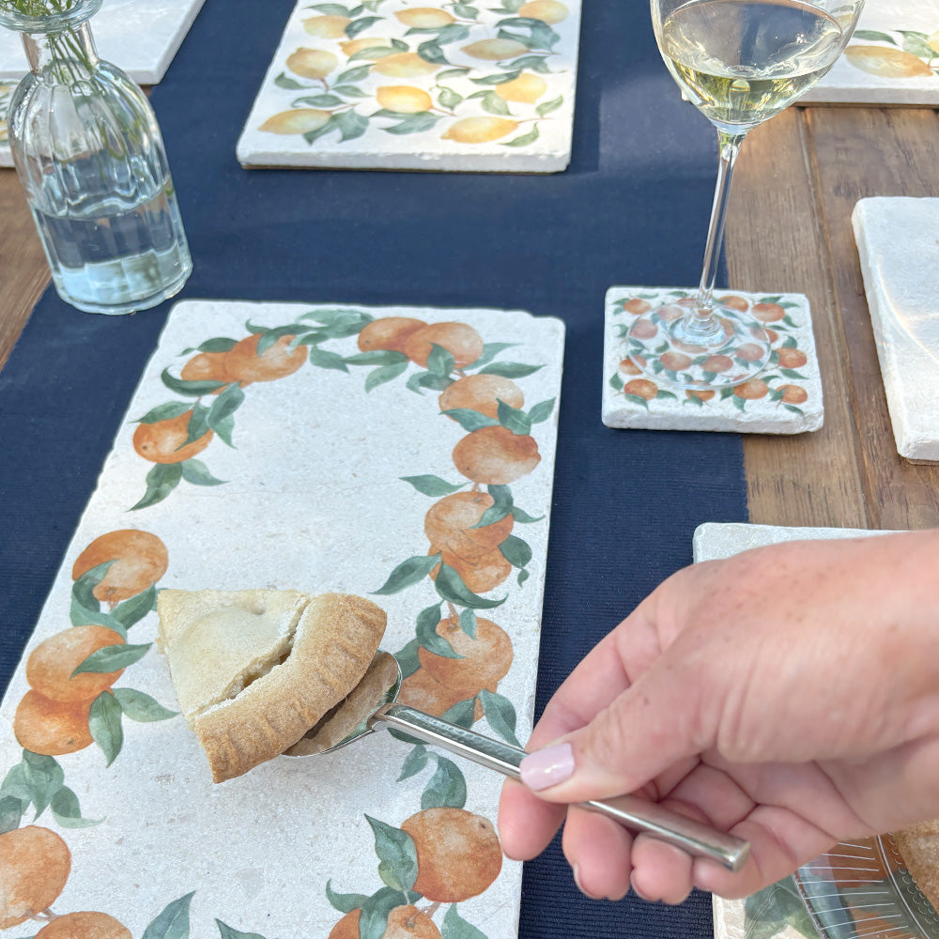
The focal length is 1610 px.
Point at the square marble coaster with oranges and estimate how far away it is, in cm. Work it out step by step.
Pixel: (717, 407)
Edge pixels: (603, 367), (819, 377)
Size in the image = sqrt((819 - 603)**2 + (377 - 367)**2) = 216 px
Real size ~ 10.1 cm
Distance = focal length * real size / size in the image = 1610 * 10.1 / 216 = 75.3 cm
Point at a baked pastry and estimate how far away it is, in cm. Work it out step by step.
Pixel: (262, 665)
Edge pixels: (177, 691), (384, 627)
Size in the image = sqrt((384 - 177)**2 + (691 - 627)**2) = 217 px
Real size ~ 8.1 cm
Distance = focal length * real size / size in the image = 1610 * 8.1 / 217 = 60.1 cm
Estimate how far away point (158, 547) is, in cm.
69.4
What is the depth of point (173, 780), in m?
0.607
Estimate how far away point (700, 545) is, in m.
0.676
